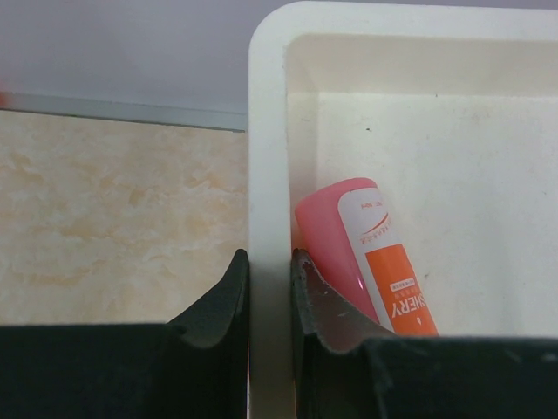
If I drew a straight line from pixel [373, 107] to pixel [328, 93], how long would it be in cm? 2.2 cm
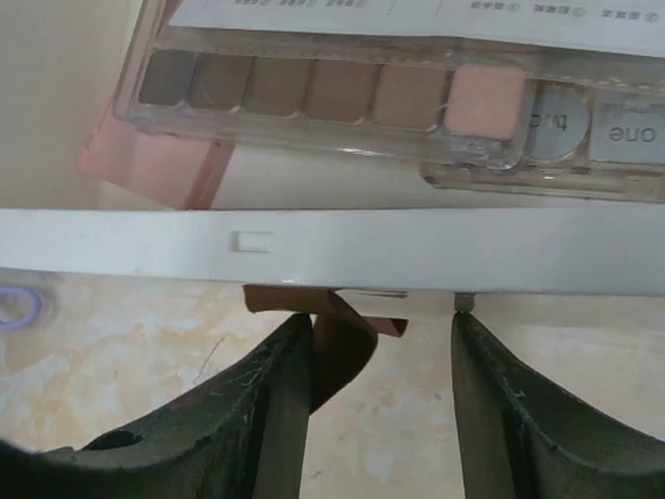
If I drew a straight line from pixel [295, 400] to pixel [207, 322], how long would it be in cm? 18.8 cm
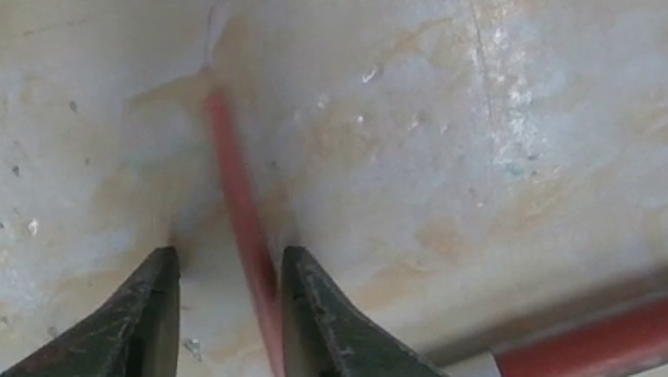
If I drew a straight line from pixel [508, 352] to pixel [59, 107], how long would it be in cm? 10.1 cm
